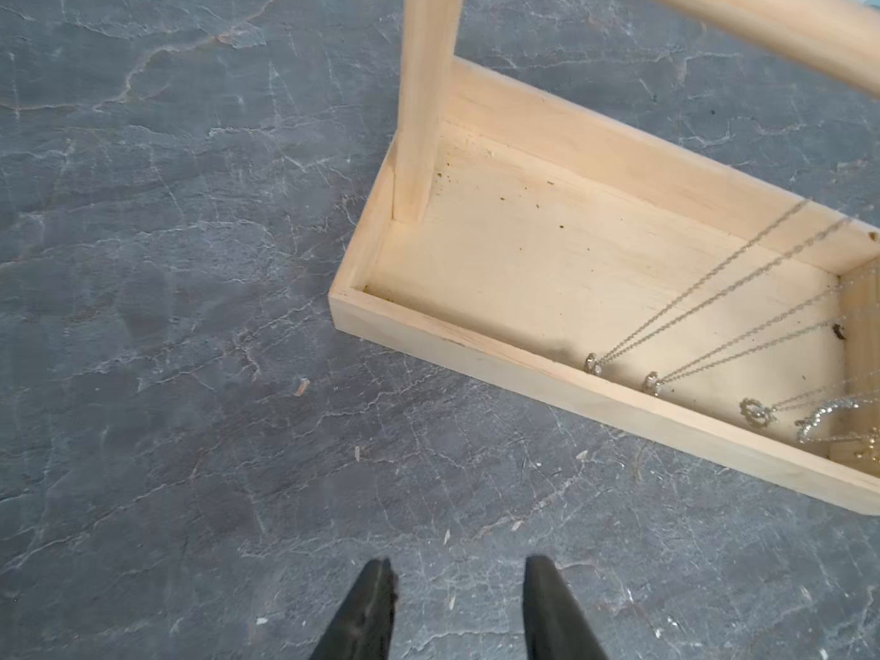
What direction, left or right, puts the gripper in line with the bar near <808, 42>?
right
What forward advance puts the fingertips level with the bar near <808, 42> in millimeters?
68
How far above or below the gripper's pointing line does the bar near <808, 42> sit in the in-hand camera in millimeters?
up: 105
